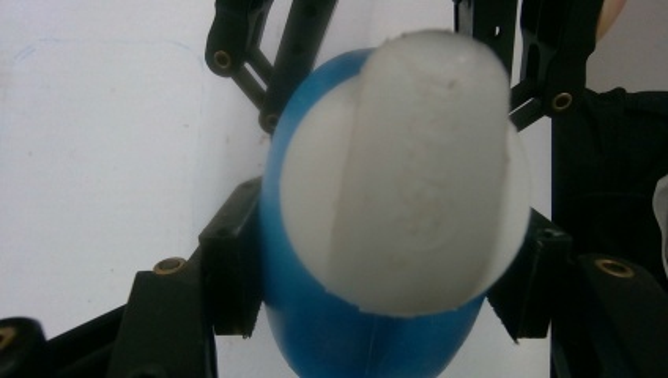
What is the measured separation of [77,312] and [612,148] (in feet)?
1.846

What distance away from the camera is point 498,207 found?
0.204 ft

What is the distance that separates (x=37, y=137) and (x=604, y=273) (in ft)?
1.306

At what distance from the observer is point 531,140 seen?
0.944 feet

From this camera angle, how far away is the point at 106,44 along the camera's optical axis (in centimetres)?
30.5

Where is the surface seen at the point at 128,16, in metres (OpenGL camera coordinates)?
(-0.186, 0.156, -0.307)

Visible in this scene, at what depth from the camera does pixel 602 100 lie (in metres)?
0.401

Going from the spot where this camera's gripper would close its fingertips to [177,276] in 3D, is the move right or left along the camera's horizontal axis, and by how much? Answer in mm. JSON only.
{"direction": "left", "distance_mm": 42}

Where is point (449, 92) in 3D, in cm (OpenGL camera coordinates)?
(1.9, 1.6, -5.6)

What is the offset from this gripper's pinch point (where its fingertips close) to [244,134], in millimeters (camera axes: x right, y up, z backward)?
(-87, 55, -181)

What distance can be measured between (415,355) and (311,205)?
44mm

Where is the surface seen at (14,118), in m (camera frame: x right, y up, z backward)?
(-0.284, 0.063, -0.302)

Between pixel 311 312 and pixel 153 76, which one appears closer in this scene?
pixel 311 312

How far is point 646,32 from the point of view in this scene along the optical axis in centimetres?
87.1

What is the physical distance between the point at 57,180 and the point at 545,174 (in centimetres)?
42.0

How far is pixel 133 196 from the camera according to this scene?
294 millimetres

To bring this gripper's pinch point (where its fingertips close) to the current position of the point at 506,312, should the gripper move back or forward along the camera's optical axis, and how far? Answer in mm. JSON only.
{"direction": "back", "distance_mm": 29}

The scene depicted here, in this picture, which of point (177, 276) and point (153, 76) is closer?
point (177, 276)

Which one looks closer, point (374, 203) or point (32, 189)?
point (374, 203)

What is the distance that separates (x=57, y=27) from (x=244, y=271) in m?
0.365

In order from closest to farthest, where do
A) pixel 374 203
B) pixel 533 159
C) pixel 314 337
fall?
pixel 374 203 < pixel 314 337 < pixel 533 159

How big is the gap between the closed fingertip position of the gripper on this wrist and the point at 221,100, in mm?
230

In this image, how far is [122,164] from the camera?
296mm

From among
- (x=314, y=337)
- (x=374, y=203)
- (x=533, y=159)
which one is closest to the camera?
(x=374, y=203)

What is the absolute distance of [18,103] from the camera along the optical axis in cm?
30.3

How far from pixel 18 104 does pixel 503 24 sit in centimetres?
39.3

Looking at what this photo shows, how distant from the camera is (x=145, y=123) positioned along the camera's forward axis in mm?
298
